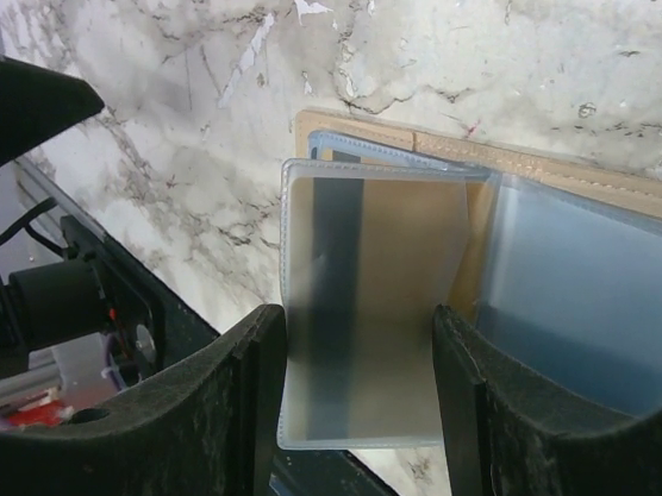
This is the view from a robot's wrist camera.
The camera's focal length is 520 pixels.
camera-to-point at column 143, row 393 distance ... 9 cm.
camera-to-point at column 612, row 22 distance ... 11 cm.
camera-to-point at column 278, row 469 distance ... 29 cm.
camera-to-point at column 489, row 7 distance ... 13 cm.
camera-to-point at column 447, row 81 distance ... 14 cm.
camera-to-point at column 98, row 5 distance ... 33 cm.
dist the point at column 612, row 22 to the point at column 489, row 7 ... 3 cm.
